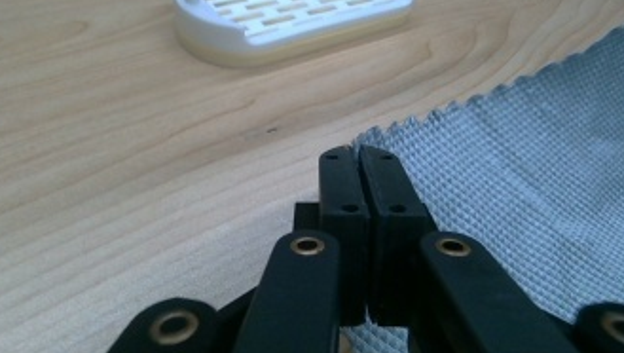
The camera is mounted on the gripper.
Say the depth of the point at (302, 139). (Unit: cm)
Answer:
Depth: 19.5 cm.
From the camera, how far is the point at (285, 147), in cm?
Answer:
Depth: 19.0 cm.
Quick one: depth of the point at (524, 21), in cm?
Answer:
About 31.6 cm.
